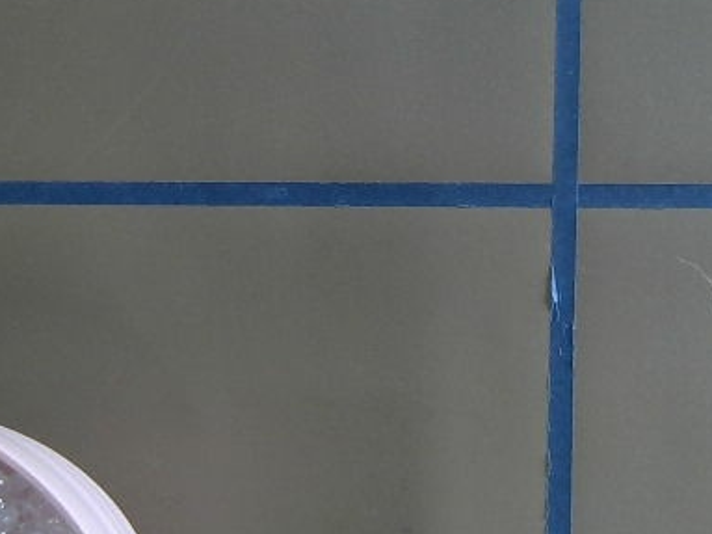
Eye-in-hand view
<question>What is the depth value of the surface at (350,412)? (Unit: metres) Roughly is fine. Leave out the unit.</question>
<answer>0.36</answer>
<question>how far away is the surface at (569,246) from the camera in this shot
(Unit: metres) Roughly is fine. Leave out the unit.</question>
<answer>0.35</answer>
<question>how far apart the surface at (316,486) and the surface at (235,348)
(Unit: metres) Roughly is fine. Leave out the unit.</question>
<answer>0.07</answer>
<question>What depth would a depth sensor at the camera report for the surface at (698,324)? (Unit: metres) Roughly is fine. Leave out the unit.</question>
<answer>0.34</answer>
<question>How far off is the surface at (348,157) from the surface at (387,188)? (Unit: metres) Roughly is fine. Leave out the unit.</question>
<answer>0.02</answer>
<question>Say whether the surface at (387,188) is located less than 0.17m from the camera that shot this. Reply YES or NO.</question>
<answer>NO.</answer>
<question>Is the surface at (316,486) more than 0.9m from where the picture was taken? Reply YES or NO.</question>
<answer>NO.</answer>
